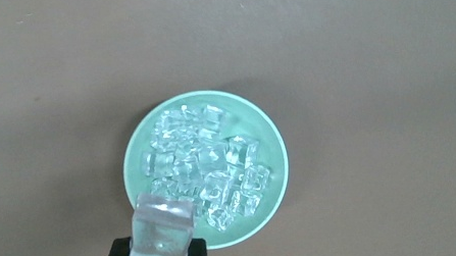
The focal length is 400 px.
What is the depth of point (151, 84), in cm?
36.3
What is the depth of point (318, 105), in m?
0.37
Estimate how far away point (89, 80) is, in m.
0.36
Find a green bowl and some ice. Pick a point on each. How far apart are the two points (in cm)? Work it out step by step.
Green bowl: at (247, 120), depth: about 34.7 cm
Ice: at (163, 221), depth: about 15.1 cm
Offset across the image: about 7.3 cm
Depth offset = 34.7 - 15.1 = 19.6 cm
Total distance = sqrt(offset across the image^2 + depth offset^2) = sqrt(7.3^2 + 19.6^2) = 20.9 cm
